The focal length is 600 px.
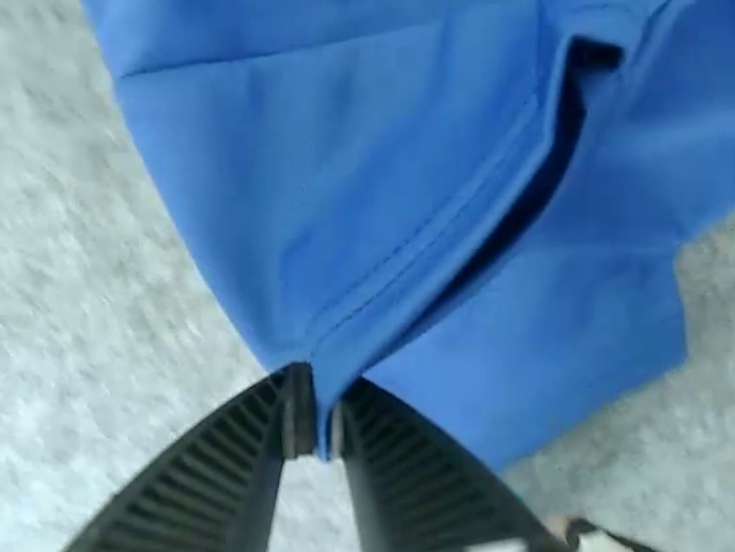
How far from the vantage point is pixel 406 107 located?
18.1 cm

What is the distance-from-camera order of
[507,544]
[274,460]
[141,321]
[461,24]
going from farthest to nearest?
1. [141,321]
2. [461,24]
3. [274,460]
4. [507,544]

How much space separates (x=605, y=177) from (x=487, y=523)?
0.440 ft

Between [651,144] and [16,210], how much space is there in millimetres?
207

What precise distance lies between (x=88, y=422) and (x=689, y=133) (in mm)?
230

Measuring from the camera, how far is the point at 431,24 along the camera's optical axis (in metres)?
0.176

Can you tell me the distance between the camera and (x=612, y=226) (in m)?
0.194

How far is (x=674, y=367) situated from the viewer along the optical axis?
22.2 cm

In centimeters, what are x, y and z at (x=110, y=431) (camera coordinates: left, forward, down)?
(9.8, 22.7, 5.9)

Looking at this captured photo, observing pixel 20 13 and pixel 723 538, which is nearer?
pixel 20 13

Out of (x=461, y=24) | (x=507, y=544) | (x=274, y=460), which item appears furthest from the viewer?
(x=461, y=24)

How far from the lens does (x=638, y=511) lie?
242 mm

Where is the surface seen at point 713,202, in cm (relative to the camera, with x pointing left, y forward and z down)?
(-10.9, 19.5, -2.3)

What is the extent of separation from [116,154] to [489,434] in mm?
157

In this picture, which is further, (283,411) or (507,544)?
(283,411)

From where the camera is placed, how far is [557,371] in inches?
8.15

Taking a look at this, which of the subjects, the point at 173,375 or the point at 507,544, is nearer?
the point at 507,544

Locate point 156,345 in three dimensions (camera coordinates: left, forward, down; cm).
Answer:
(7.6, 21.5, 2.5)

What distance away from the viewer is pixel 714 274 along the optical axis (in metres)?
0.216

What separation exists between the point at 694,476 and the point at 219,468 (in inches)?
8.33

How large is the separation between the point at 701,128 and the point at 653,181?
0.020 m

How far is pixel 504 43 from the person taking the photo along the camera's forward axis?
17.7cm

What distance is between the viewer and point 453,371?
0.671ft
